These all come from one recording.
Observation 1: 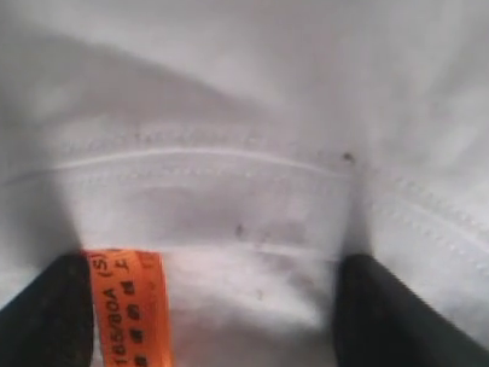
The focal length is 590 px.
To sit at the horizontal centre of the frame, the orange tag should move right.
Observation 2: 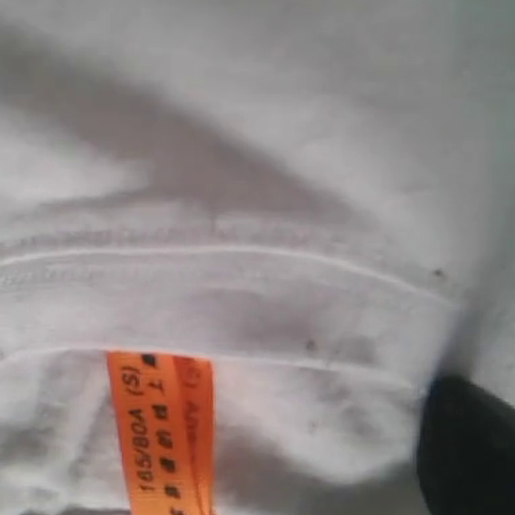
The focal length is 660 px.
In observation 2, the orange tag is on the left.
